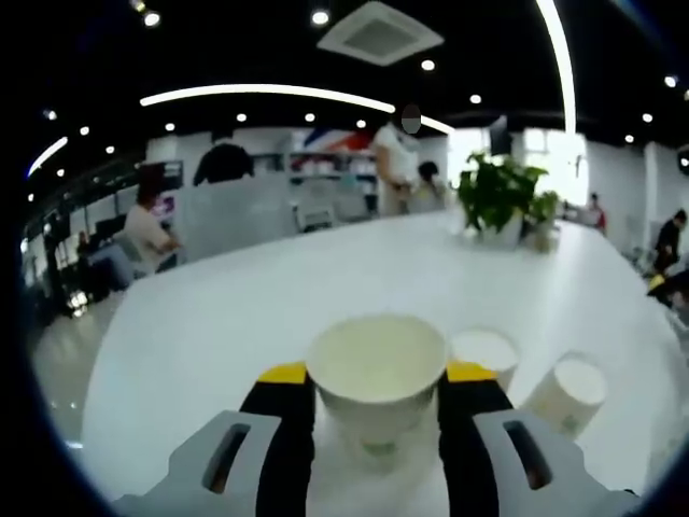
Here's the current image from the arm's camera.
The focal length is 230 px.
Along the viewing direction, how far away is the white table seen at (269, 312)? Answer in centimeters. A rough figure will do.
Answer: 34 cm
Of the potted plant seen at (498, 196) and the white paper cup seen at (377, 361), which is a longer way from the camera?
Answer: The potted plant
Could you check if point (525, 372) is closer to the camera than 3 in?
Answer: No
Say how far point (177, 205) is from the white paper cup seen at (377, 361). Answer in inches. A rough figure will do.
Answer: 33 in
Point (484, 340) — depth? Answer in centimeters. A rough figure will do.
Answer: 14 cm
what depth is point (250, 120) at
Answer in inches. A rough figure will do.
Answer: 150 in
